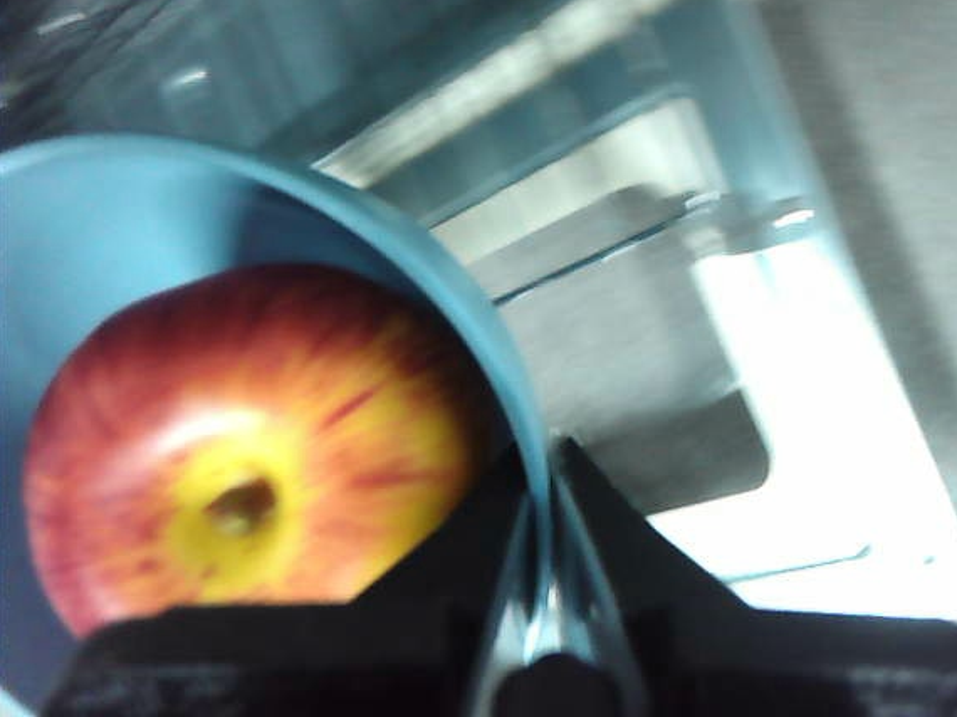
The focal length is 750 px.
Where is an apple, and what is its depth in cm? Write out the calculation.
Pixel: (251, 474)
Edges: (24, 471), (481, 408)
Size in pixels = sqrt((481 - 24)**2 + (471 - 408)**2) = 461 px
Actual size ~ 7.2 cm
Depth = focal length * actual size / size in pixels = 750 * 7.2 / 461 = 11.7 cm
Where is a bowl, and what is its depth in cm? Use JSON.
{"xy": [475, 333], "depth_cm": 9.9}
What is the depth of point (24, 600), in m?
0.138
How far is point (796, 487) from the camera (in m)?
0.243
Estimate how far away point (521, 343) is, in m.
0.278
